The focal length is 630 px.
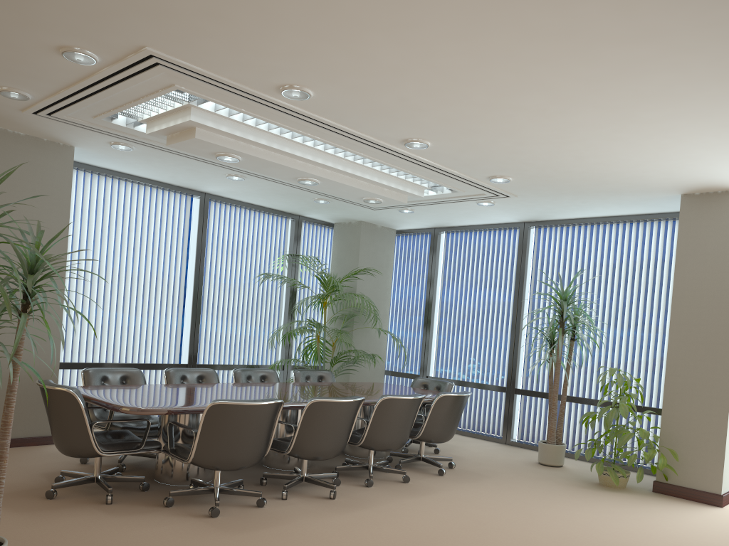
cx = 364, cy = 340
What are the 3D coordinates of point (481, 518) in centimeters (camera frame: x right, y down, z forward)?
(93, 143, 499)

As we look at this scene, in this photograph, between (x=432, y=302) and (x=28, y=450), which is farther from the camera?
(x=432, y=302)

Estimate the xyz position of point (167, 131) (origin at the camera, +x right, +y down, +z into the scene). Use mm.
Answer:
(-1640, -1734, 5231)

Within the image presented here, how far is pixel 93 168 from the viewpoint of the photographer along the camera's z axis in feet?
23.5

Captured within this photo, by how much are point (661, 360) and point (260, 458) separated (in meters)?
5.05

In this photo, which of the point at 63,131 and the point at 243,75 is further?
the point at 63,131

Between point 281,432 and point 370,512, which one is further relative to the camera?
point 281,432

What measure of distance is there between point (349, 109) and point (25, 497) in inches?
147

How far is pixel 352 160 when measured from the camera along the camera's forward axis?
6.08 meters

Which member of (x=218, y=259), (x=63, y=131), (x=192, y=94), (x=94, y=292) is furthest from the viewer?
(x=218, y=259)

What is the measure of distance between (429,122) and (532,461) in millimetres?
4410

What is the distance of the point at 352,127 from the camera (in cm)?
505

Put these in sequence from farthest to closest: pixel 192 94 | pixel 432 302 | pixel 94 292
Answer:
pixel 432 302 → pixel 94 292 → pixel 192 94

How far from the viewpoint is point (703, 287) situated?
6.17 metres

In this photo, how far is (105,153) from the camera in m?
6.56

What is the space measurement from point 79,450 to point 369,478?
2630 mm

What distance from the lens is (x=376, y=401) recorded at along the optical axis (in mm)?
6114

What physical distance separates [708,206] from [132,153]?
19.1 feet

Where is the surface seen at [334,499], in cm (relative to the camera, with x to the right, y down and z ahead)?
(-25, 133, 521)

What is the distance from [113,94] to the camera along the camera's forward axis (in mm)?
4723

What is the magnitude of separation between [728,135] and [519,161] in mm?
1652

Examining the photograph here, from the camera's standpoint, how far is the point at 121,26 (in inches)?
140

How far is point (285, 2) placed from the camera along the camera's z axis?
3151mm
